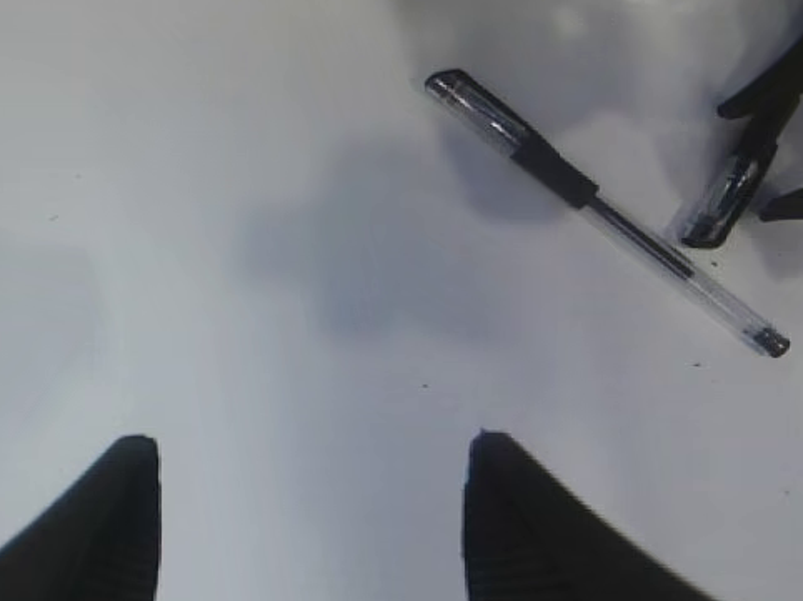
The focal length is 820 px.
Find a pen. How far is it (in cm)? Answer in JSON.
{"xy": [455, 89], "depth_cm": 28.0}
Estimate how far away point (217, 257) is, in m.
0.270
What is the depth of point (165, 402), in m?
0.262
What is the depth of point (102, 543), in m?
0.090
